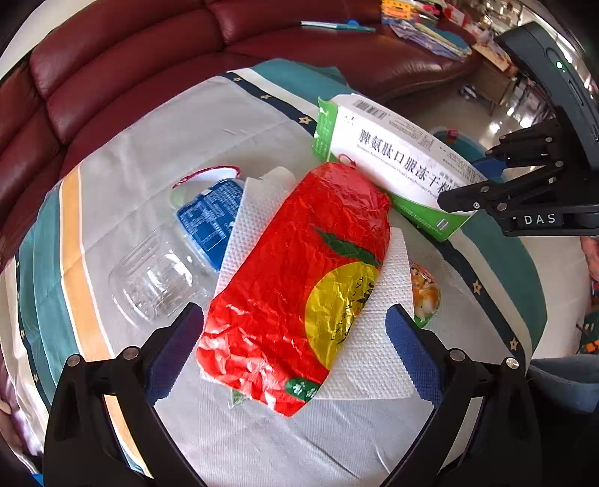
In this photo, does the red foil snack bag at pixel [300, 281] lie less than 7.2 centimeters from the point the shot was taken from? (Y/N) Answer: N.
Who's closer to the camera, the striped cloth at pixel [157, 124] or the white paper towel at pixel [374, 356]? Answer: The white paper towel.
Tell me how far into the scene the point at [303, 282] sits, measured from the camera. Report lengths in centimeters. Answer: About 12.9 centimeters.
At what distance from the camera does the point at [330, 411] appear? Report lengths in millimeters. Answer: About 139 millimeters.
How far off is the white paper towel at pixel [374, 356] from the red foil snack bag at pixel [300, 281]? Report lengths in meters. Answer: About 0.066 meters.
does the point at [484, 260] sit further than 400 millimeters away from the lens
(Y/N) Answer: N.
